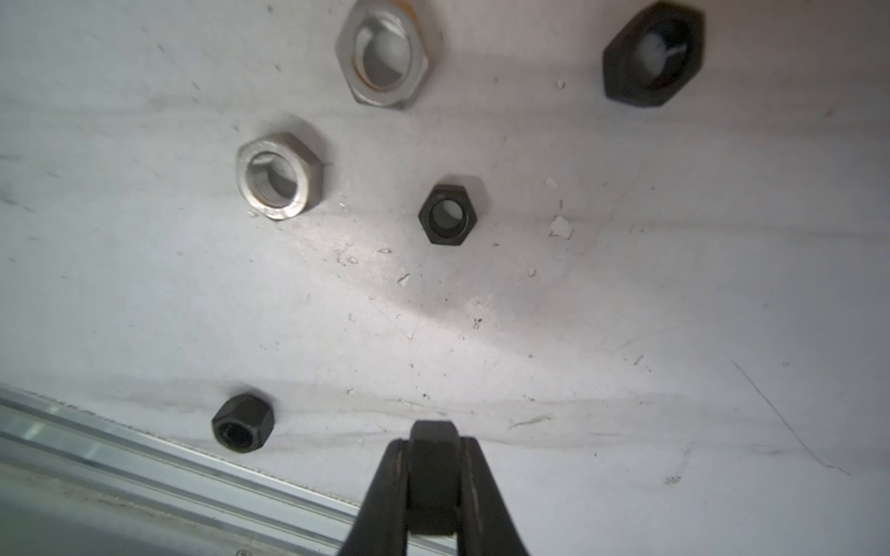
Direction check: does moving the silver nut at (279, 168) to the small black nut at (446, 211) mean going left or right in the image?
right

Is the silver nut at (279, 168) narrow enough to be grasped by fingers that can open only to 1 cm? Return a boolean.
False

